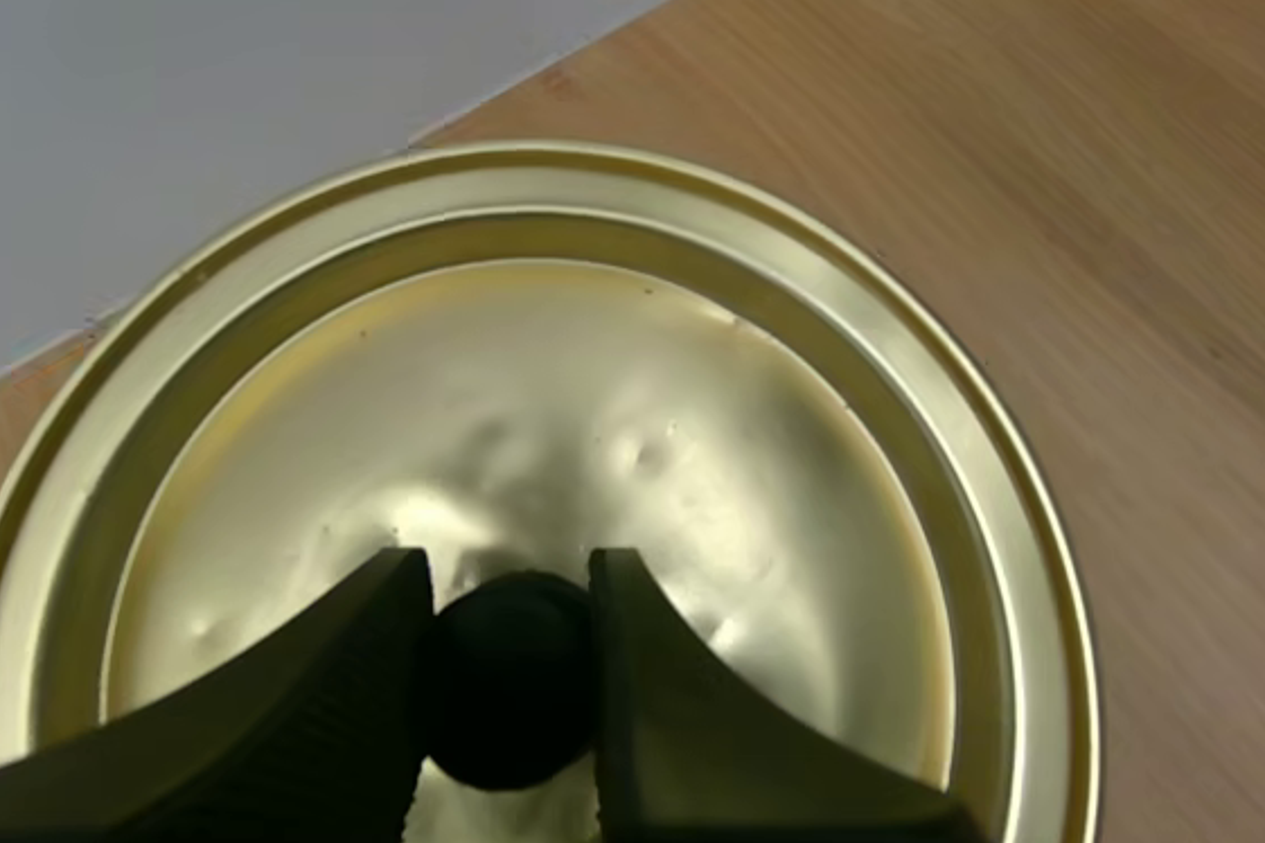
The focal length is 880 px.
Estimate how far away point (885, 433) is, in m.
0.150
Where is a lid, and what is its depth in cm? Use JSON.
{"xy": [501, 355], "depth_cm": 16.0}
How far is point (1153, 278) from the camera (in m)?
0.315
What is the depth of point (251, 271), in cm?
15.5
